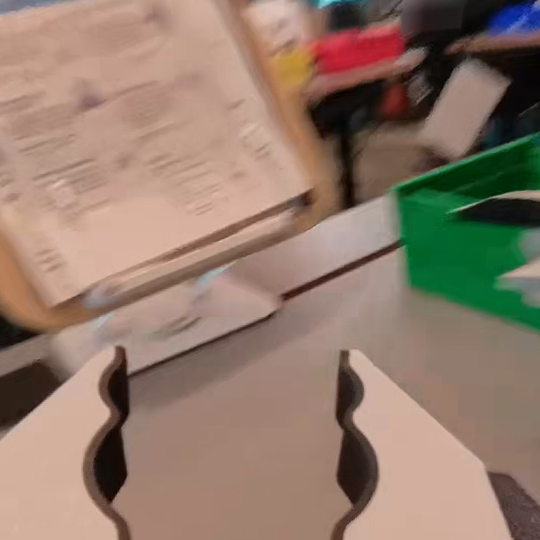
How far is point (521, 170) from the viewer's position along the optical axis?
0.673m

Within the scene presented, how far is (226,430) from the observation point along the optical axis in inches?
16.22

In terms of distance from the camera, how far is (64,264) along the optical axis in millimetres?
434

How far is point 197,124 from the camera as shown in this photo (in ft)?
1.762

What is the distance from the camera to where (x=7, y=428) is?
459mm

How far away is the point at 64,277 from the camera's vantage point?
0.430 m

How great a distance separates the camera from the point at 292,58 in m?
2.231

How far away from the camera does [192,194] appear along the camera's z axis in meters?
0.510
